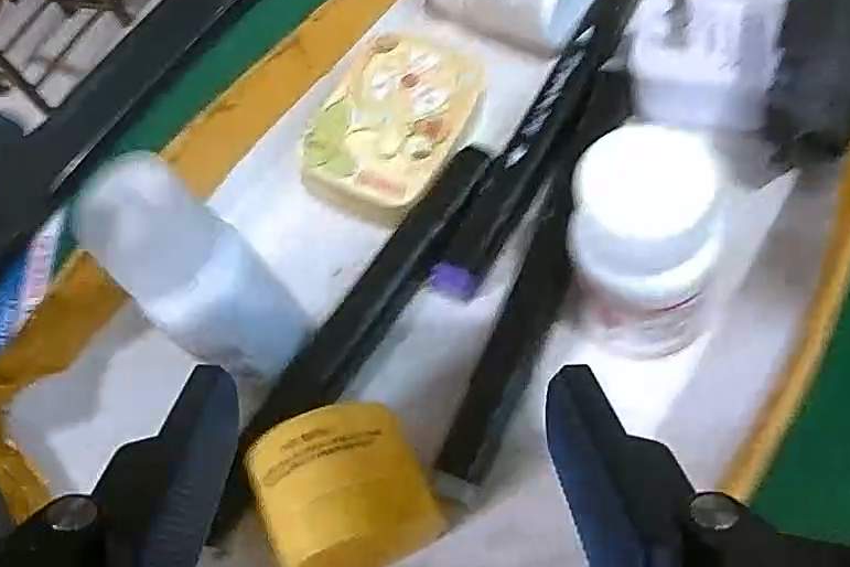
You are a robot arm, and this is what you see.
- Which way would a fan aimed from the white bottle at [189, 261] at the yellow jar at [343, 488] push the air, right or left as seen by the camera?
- Right
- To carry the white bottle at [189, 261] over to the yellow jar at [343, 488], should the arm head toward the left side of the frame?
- No
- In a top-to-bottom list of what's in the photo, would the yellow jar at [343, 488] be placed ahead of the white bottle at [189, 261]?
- No
